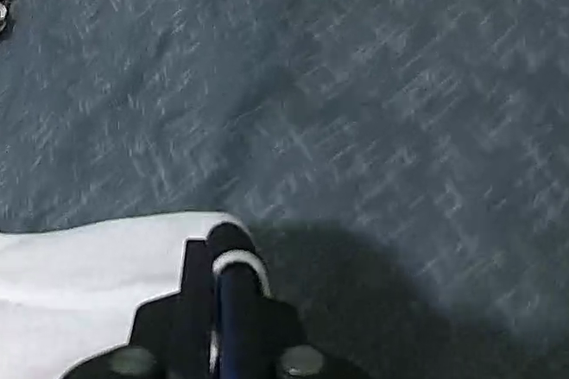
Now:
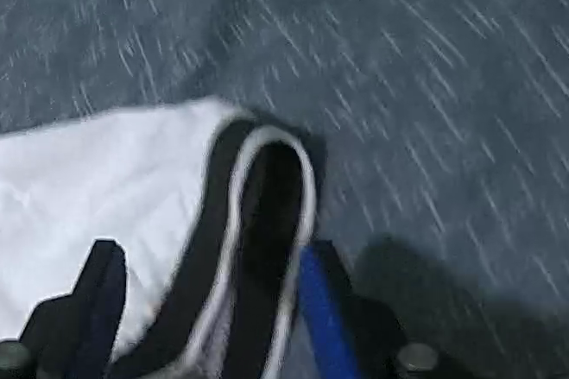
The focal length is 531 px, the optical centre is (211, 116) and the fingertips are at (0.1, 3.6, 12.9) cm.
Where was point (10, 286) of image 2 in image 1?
[3, 374]
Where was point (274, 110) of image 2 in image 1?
[292, 221]
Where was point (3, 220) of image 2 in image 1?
out of view
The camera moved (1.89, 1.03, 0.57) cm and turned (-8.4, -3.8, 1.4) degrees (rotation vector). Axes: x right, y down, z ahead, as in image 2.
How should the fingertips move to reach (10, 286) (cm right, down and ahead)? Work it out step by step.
Match in image 1: (3, 374)
Lens distortion: too large to triangulate
Estimated depth ≈ 20.7 cm
Right of the camera ≈ -8.6 cm
Down from the camera ≈ 7.2 cm
Offset = (right, down, depth) − fingertips = (-8.6, 7.2, 20.7) − (0.1, 3.6, 12.9) = (-8.7, 3.6, 7.8) cm
Between the fingers? no
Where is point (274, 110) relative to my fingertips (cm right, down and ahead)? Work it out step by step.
Match in image 1: (292, 221)
Lens distortion: small
Corrected for the turn = (292, 221) rotated by (8.4, 3.8, -1.4) degrees = (328, 140)
Shift in x = 328 − 274 = 54 px
Pixels from centre = 328 − 211 = 117 px
Depth = (focal length × move right − pixels from centre × move ahead) ÷ shift = (531 × 1.89 − 117 × 0.57) ÷ 54 = (1003.59 − 66.69) ÷ 54 = 936.9 ÷ 54 = 17.3 cm
Right of the camera = (x − centre x) × depth ÷ focal length = (274 − 211) × 17.3 ÷ 531 = 2.1 cm
Down from the camera = (y − centre y) × depth ÷ focal length = (110 − 116) × 17.3 ÷ 531 = -0.2 cm
Offset = (right, down, depth) − fingertips = (2.1, -0.2, 17.3) − (0.1, 3.6, 12.9) = (2.0, -3.8, 4.4) cm
Between the fingers? no
